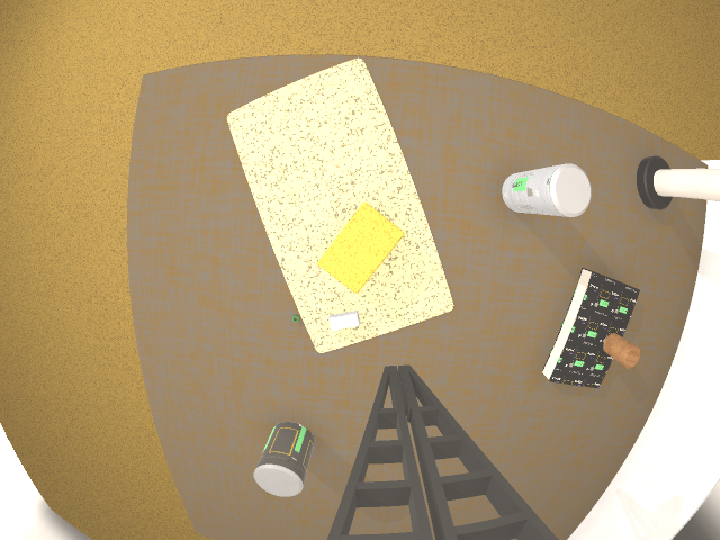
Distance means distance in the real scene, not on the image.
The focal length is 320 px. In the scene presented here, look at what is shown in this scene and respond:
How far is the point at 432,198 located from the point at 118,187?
4.685 feet

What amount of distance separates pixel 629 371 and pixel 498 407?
28.9 centimetres

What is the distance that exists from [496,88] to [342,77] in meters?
0.209

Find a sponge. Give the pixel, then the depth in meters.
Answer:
(360, 248), 0.373 meters

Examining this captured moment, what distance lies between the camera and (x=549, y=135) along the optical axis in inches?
14.28

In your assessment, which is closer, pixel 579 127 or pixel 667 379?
pixel 579 127

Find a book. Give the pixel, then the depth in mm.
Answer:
(590, 330), 387 mm

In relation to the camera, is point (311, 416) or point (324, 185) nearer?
point (324, 185)

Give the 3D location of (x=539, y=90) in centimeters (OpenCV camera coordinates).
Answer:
(25.4, -25.4, 35.0)

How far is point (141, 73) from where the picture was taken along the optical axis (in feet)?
3.313

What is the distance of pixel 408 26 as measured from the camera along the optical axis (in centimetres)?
94.3

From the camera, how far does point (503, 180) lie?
381mm

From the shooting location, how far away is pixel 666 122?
0.913 meters

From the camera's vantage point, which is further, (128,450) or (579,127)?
(128,450)

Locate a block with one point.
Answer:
(344, 321)

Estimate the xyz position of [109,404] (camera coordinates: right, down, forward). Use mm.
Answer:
(-1527, 820, 1389)

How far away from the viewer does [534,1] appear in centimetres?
86.6

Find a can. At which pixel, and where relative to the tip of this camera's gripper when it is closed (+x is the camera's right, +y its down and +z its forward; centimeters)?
(548, 191), offset (16.6, -11.4, 14.4)

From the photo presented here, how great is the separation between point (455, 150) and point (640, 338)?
0.486m

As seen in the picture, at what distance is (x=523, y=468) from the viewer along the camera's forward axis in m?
0.478

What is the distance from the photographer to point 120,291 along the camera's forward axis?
4.013 ft

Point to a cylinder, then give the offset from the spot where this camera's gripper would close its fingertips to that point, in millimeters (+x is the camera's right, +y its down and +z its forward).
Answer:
(621,350), offset (372, 80, 229)
